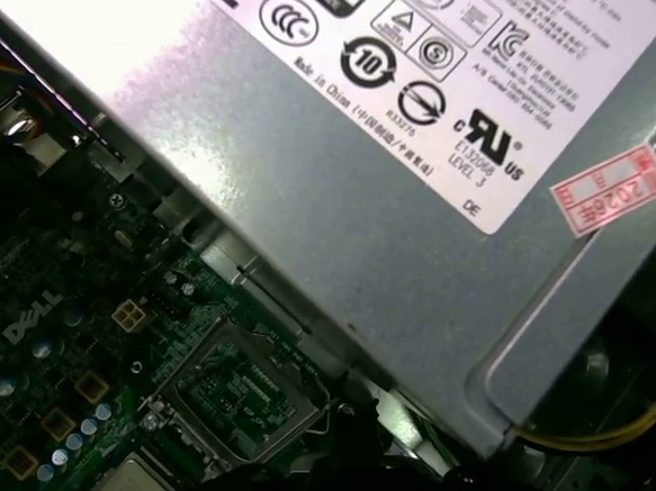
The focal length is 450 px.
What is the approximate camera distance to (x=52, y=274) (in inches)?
7.27

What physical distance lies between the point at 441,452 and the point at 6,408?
0.18 meters

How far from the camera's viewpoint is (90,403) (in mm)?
174

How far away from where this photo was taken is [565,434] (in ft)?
0.65

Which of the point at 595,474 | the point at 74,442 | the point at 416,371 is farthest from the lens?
the point at 595,474

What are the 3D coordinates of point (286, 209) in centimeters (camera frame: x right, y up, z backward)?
(-0.5, 0.4, -5.2)

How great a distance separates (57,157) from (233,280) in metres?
0.08

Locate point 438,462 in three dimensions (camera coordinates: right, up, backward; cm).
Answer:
(4.7, -9.3, -18.8)

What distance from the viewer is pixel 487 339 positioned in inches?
1.98

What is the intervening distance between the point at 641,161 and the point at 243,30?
52 mm

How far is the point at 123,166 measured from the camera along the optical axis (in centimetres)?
19.9

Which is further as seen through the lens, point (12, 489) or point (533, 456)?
point (533, 456)

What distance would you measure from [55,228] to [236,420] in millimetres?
112

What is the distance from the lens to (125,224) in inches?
7.54

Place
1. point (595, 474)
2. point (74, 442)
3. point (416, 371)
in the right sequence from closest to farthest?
point (416, 371) → point (74, 442) → point (595, 474)

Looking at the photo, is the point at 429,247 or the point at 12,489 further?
the point at 12,489

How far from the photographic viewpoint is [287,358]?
0.611ft

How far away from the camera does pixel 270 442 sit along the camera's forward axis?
0.586 ft

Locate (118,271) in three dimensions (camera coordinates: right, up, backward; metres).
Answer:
(-0.089, -0.011, -0.187)

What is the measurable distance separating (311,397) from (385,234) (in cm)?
14.7

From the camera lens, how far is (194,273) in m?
0.19

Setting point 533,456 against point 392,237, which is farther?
point 533,456

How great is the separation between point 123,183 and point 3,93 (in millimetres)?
55
